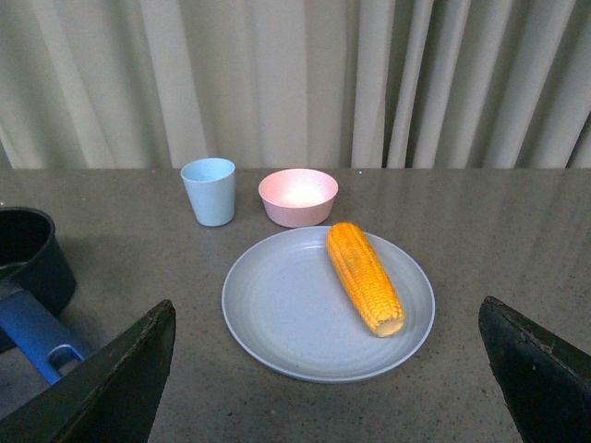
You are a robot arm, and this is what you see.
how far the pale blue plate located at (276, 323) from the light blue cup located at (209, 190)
I'd say 21.5 centimetres.
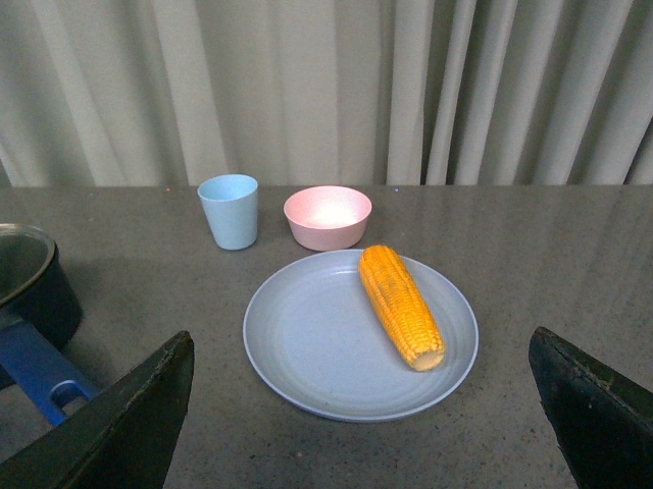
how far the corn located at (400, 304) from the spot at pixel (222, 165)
I'd say 44.5 centimetres.
